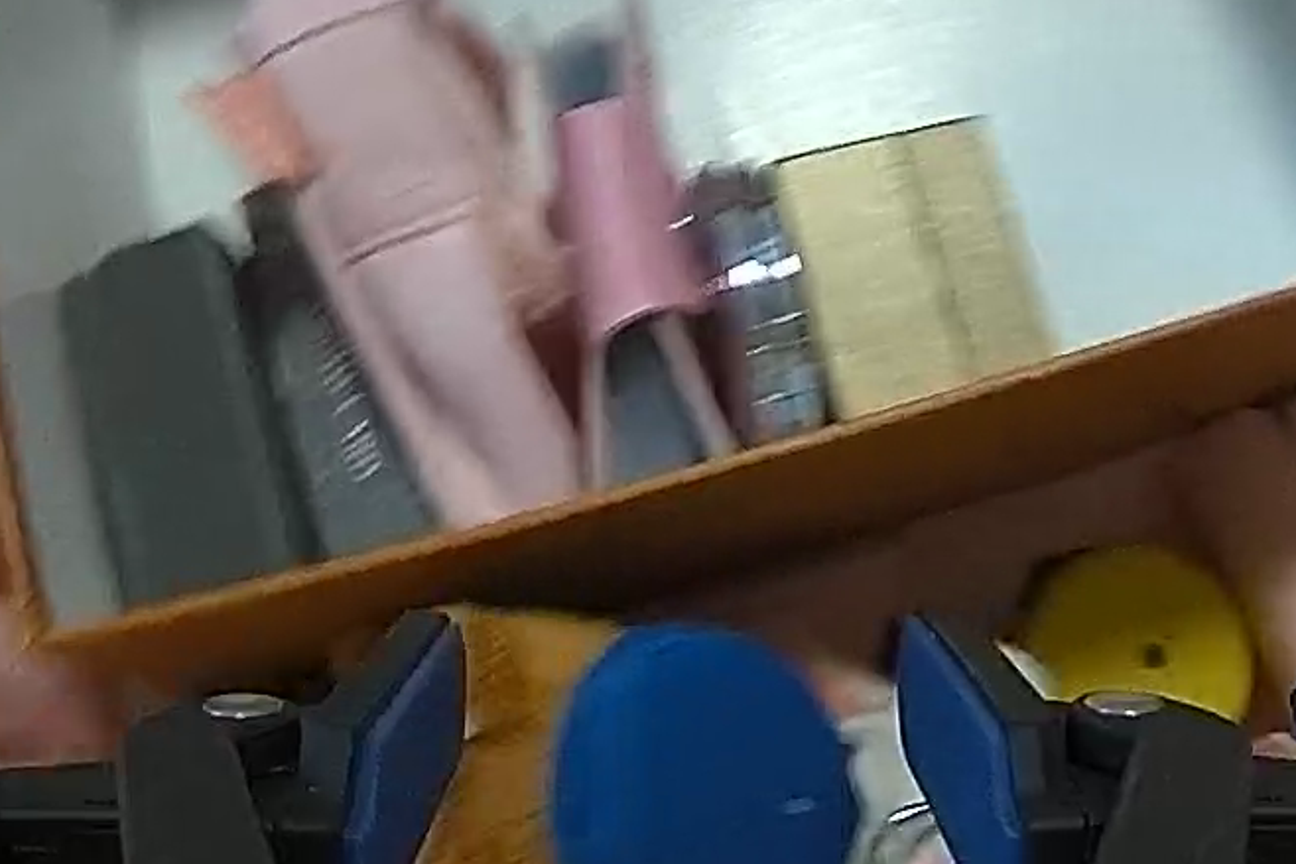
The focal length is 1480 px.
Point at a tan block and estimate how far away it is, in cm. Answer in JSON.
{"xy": [912, 262], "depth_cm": 27.9}
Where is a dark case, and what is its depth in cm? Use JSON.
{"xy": [172, 416], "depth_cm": 25.3}
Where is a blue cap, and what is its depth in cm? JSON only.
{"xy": [704, 811], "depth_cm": 17.5}
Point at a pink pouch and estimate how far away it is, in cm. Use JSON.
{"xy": [406, 156], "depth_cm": 25.7}
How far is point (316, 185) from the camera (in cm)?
25.8
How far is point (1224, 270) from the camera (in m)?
0.34
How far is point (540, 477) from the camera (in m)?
0.25
